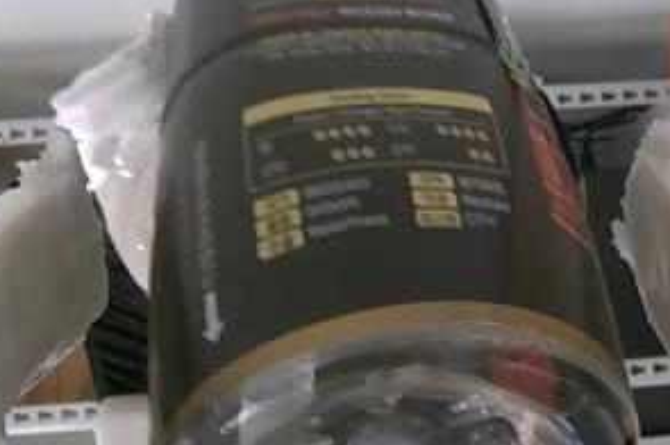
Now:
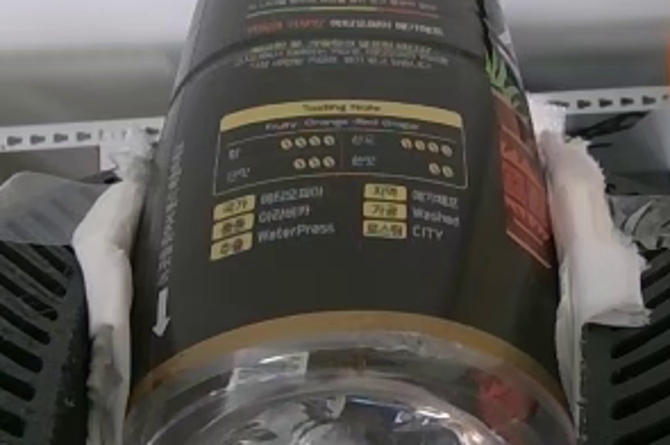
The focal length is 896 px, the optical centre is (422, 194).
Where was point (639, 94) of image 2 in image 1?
[642, 87]
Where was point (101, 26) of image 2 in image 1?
[102, 19]
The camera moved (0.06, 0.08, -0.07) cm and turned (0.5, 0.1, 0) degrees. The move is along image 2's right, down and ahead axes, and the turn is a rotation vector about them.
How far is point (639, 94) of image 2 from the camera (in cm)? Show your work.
Same point in image 1: (642, 87)
Lens distortion: small
Without the rotation = (642, 87) rotated by (-0.5, -0.1, 0) degrees = (640, 95)
Disparity in x = 640 − 639 = 1 px, too small to triangulate
Estimated depth ≈ 119.7 cm
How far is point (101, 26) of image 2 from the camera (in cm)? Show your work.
Same point in image 1: (102, 19)
Lens distortion: small
Without the rotation = (102, 19) rotated by (-0.5, -0.1, 0) degrees = (101, 27)
Disparity in y = 27 − 26 = 1 px, too small to triangulate
Estimated depth ≈ 106.4 cm
